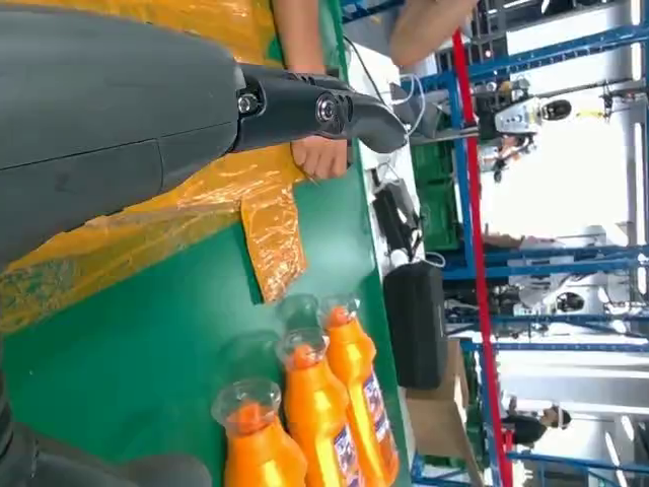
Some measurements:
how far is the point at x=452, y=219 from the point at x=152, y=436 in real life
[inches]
It comes to 103.2 in.
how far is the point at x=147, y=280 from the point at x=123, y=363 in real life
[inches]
It comes to 2.7 in.
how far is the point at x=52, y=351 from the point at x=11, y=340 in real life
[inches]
It comes to 1.1 in.
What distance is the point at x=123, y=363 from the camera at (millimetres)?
That's 317 mm.
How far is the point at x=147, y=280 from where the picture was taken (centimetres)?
Somewhere near 34.7 cm.
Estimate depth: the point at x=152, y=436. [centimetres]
33.8 cm or so.
